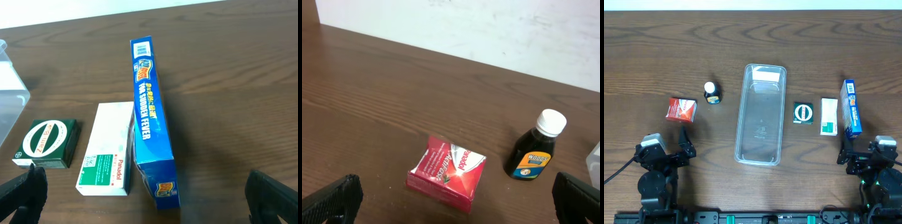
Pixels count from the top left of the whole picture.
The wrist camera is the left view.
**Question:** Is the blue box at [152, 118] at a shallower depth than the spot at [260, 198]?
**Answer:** no

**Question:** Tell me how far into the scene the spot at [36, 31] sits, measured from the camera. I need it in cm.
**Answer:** approx. 53.1 cm

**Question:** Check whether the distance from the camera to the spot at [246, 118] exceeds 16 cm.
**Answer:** yes

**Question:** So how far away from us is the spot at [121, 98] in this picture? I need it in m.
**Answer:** approx. 0.324 m

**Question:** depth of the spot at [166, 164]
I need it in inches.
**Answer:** approx. 5.3 in

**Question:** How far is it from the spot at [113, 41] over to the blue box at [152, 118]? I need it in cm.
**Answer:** approx. 35.4 cm

